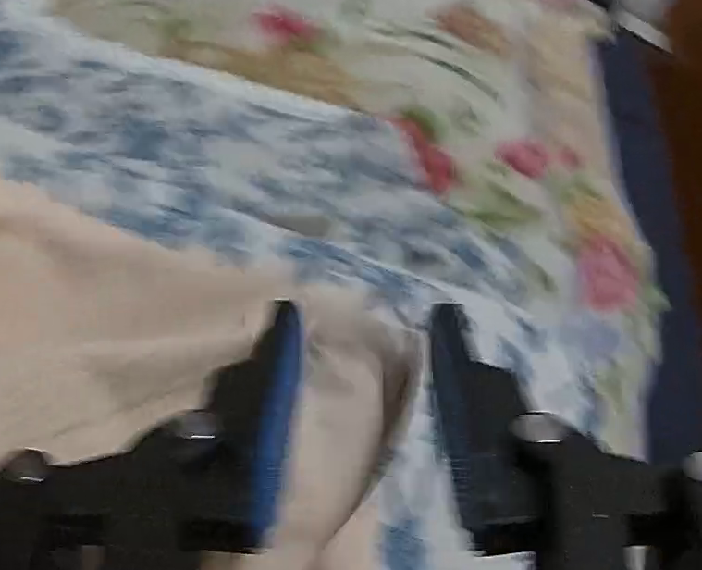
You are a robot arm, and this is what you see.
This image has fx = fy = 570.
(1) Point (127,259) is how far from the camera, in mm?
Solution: 191
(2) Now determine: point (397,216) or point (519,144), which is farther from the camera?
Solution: point (519,144)
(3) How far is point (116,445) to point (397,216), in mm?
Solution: 441
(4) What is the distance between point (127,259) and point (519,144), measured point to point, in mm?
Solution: 665
